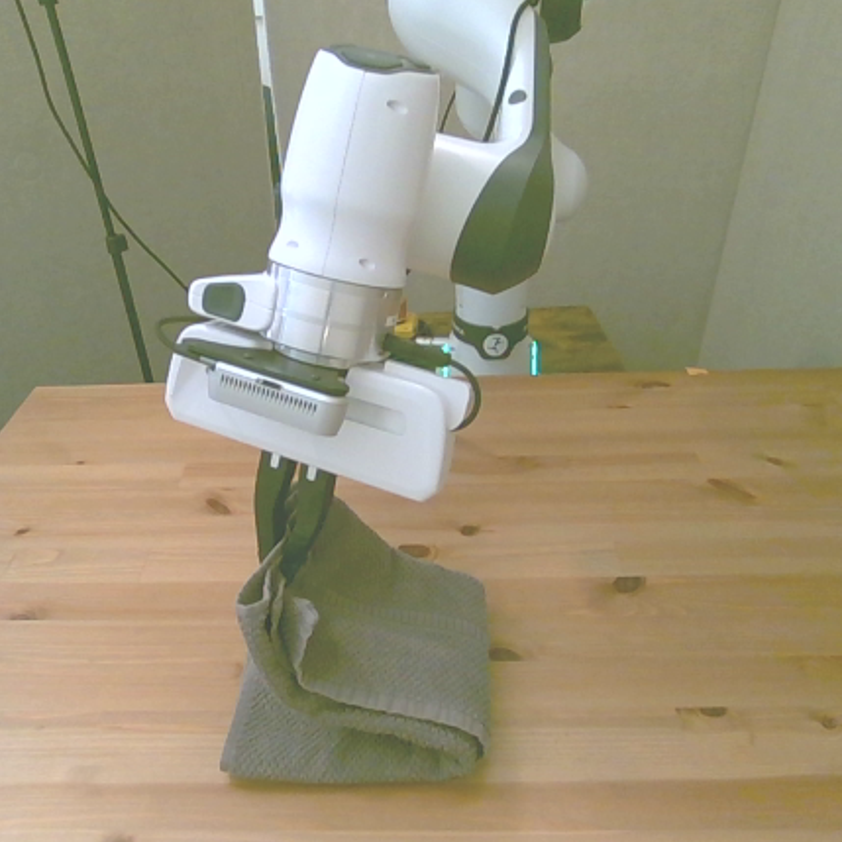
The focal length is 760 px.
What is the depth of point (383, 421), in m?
0.483
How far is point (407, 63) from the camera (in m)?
0.428
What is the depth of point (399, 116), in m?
0.421
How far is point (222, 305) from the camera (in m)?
0.481
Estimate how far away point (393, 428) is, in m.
0.480
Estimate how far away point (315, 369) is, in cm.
47.5
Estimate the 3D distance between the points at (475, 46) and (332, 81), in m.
0.236
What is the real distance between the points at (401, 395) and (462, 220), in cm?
12.7
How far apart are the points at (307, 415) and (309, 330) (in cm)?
6.5
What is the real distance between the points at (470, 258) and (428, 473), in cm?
15.1
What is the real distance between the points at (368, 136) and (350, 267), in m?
0.072
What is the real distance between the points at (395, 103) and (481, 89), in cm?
24.3
